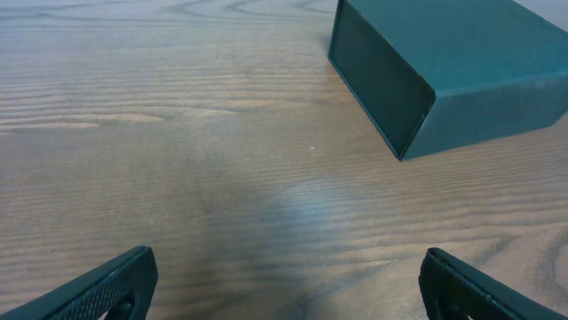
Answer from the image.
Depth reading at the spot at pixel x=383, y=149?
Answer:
28.5 cm
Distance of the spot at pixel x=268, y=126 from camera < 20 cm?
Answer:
No
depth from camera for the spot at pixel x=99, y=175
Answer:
24.6 cm
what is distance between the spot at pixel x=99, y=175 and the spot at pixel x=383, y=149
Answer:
26.1 cm
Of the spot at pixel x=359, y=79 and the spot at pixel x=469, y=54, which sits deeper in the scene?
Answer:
The spot at pixel x=359, y=79
